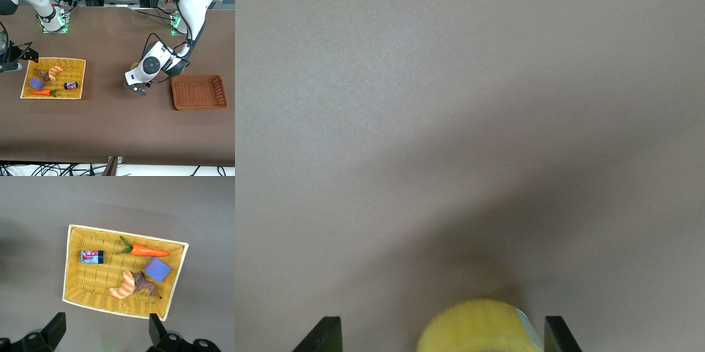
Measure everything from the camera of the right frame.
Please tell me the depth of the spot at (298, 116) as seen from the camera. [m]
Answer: about 0.241 metres
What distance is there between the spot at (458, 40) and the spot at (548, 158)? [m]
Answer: about 0.109 metres
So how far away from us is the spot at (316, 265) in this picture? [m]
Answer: about 0.262 metres
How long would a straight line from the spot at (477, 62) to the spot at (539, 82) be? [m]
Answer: about 0.048 metres
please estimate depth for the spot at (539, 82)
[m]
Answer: about 0.259 metres
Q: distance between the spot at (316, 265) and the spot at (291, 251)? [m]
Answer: about 0.022 metres
